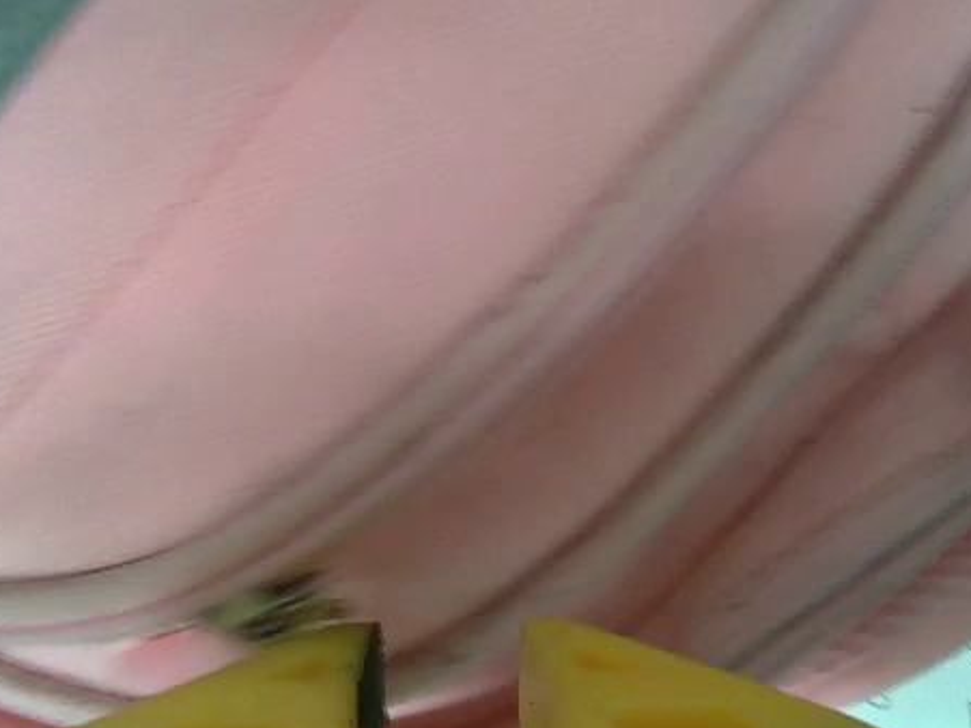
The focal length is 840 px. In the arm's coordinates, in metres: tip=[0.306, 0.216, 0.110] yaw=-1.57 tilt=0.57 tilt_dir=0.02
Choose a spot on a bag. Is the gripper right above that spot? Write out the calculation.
Bag: pixel (448, 233)
Going straight down, the gripper lands at: (450, 651)
Offset right in the picture ≈ 0.001 m
Offset up in the picture ≈ 0.046 m
Picture right, in the arm's axes = (cos(yaw), sin(yaw)) = (cos(-1.57), sin(-1.57)) = (0.001, -1.000)
Picture up, in the arm's axes = (-sin(yaw), cos(yaw)) = (1.000, 0.001)
Move = offset right * picture right + offset up * picture up = 0.001 * (0.001, -1.000) + 0.046 * (1.000, 0.001) = (0.046, -0.001) m
Target = tip + move = (0.306, 0.216) + (0.046, -0.001) = (0.352, 0.215) m
Distance to move = sqrt(0.046^2 + (-0.001)^2) = 0.046 m
Lined up (within 0.02 m)? 0.046 >= 0.02, so no
